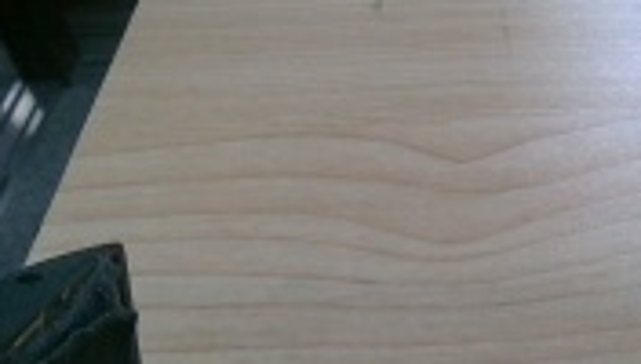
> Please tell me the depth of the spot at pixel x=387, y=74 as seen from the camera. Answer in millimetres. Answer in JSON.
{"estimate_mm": 206}
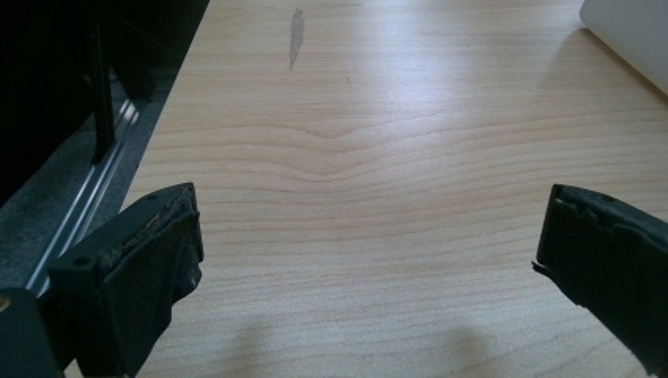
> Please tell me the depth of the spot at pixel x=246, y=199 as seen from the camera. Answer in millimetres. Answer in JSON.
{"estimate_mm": 149}
